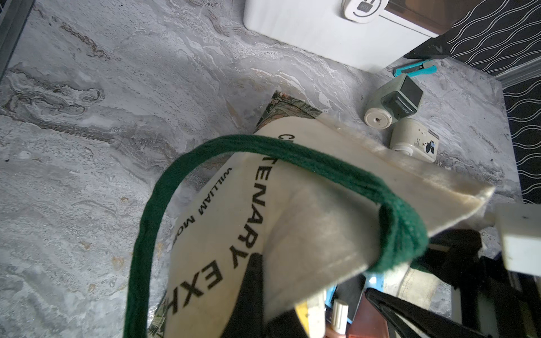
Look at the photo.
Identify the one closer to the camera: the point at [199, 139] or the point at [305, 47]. the point at [199, 139]
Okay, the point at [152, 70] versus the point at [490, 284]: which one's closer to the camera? The nearer one is the point at [490, 284].
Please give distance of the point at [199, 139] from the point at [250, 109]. roughly 9.6 cm
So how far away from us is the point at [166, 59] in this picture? I'd say 29.2 cm.
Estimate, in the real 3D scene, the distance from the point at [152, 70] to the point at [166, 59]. About 2.6 cm apart.
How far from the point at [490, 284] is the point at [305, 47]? I'd say 38.8 cm.
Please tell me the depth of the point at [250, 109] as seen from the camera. Close to 32.0 cm.
